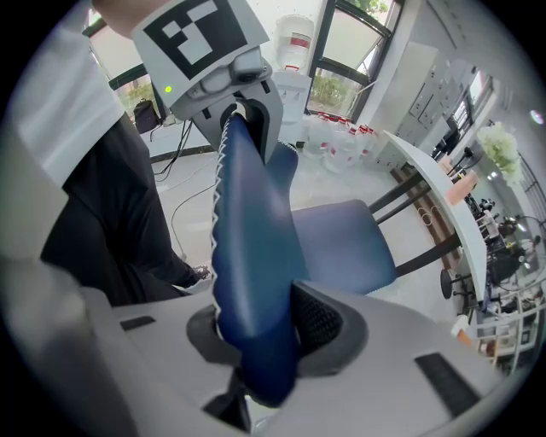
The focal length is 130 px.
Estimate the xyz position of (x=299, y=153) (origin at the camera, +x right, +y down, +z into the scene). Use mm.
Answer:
(267, -797, 1502)

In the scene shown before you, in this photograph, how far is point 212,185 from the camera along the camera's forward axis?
3.485 feet

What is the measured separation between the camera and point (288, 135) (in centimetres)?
111.5

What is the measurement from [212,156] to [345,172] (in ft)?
5.211

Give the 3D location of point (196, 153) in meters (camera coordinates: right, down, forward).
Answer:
(-0.948, -0.737, 1.251)

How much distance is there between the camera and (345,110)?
1.550m

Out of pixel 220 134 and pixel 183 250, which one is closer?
pixel 220 134

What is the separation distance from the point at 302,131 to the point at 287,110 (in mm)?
499

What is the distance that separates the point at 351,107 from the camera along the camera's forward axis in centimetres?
149.4

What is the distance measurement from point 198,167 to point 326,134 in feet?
4.568

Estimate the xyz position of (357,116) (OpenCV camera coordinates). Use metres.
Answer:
(1.242, -1.574, 1.516)

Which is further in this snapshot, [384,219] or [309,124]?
[309,124]

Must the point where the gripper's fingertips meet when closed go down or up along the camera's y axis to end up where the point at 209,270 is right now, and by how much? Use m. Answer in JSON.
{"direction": "down", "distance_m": 0.300}

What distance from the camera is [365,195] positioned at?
1.287 m

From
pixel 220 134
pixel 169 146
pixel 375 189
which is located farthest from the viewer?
pixel 375 189

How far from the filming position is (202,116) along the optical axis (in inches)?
4.08

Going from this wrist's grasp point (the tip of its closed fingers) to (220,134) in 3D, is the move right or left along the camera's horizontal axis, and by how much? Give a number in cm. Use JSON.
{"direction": "left", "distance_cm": 5.9}

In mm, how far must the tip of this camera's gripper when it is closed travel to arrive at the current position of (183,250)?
952

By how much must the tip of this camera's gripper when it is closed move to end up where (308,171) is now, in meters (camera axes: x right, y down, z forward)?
(0.333, -0.543, 1.234)

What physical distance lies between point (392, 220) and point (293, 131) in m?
1.410

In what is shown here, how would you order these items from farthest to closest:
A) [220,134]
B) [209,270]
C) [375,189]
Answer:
1. [375,189]
2. [209,270]
3. [220,134]

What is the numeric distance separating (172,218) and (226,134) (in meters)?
1.099

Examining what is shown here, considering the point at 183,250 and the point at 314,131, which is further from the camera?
the point at 314,131

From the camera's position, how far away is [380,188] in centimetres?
141.7

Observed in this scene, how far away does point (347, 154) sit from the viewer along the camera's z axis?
1.191 m

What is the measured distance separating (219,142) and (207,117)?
0.102 ft

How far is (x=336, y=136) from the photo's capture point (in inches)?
45.46
